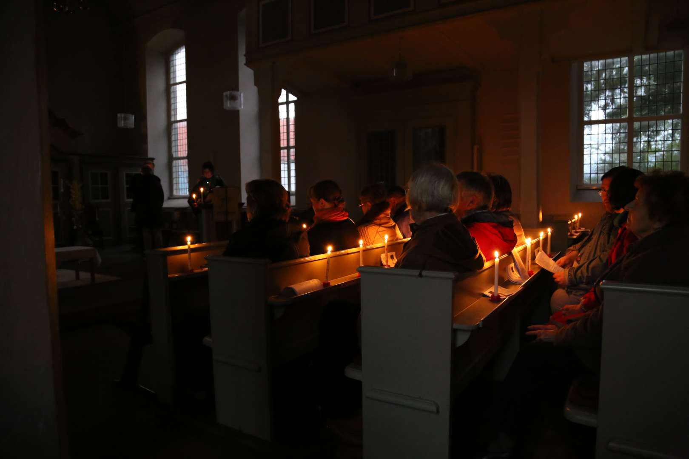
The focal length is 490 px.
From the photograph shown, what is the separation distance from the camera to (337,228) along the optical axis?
13.1 ft

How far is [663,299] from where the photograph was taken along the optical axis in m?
1.87

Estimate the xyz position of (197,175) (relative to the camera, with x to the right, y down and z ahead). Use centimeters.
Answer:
(-389, -144, 1307)

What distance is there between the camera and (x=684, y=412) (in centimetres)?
187

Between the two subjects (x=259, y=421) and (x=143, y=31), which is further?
(x=143, y=31)

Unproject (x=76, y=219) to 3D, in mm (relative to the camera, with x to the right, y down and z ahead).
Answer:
(-6568, -234, 12078)

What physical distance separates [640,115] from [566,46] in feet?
6.25

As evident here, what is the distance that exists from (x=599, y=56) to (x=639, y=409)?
7412 mm

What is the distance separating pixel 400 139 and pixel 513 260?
647 cm

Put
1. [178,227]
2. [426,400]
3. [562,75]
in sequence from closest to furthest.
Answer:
[426,400], [562,75], [178,227]

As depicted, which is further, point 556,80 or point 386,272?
point 556,80

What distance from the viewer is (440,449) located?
2.24 meters

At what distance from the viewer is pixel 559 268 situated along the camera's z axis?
11.2 ft

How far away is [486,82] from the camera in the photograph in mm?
8984

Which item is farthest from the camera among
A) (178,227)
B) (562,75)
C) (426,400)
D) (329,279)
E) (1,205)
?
(178,227)

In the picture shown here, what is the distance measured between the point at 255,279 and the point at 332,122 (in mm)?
8322

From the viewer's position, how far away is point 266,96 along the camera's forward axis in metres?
8.33

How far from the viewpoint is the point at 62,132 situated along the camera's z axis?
12.8 meters

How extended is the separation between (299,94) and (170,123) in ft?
19.2

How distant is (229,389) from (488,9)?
17.4 ft

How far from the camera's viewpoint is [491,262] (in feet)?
9.82

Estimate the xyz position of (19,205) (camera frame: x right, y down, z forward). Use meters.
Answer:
(-0.61, -0.04, 0.92)

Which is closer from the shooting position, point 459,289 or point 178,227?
point 459,289
